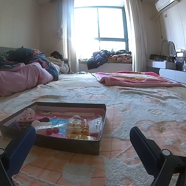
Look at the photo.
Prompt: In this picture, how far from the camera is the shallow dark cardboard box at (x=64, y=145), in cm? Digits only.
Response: 22

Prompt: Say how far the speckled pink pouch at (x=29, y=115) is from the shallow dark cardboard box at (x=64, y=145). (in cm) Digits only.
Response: 18

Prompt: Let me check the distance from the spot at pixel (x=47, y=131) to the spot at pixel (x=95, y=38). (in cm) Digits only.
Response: 347

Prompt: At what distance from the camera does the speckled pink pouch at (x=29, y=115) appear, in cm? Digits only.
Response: 32

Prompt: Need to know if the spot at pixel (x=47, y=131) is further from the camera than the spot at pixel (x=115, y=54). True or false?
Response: False

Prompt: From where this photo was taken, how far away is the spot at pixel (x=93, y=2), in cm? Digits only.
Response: 272

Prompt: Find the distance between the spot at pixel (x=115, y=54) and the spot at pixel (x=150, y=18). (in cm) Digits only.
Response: 157

